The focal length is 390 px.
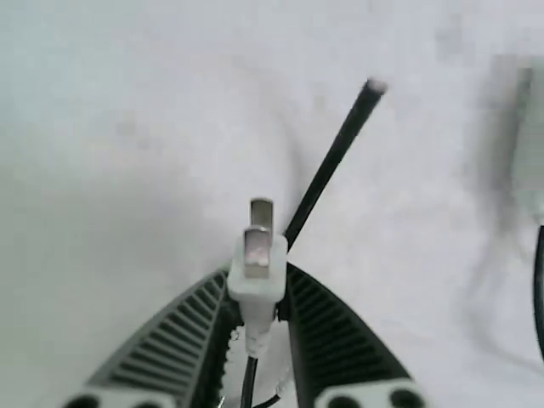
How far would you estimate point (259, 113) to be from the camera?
0.446 ft

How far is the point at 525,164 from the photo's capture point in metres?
0.145

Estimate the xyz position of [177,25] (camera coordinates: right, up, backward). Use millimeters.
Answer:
(-27, 53, -120)

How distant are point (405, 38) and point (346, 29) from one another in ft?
0.062

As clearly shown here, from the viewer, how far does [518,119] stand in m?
0.138

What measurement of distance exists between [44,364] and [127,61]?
158 millimetres

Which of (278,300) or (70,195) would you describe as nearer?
(278,300)

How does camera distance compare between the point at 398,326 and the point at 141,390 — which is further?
the point at 398,326

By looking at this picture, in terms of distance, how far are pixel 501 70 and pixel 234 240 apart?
116mm

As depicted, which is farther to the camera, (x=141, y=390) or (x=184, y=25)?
(x=184, y=25)

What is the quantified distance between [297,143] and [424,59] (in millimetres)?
49

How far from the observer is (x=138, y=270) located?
0.561 ft

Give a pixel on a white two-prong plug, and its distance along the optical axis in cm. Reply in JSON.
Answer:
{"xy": [256, 259], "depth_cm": 10.8}

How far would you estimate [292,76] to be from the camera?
0.129 m

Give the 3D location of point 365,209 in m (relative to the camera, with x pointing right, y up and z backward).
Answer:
(0.040, -0.004, -0.152)

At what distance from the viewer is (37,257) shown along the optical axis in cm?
16.4

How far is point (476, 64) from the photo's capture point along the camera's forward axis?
127 mm

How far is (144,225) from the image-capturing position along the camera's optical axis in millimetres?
160
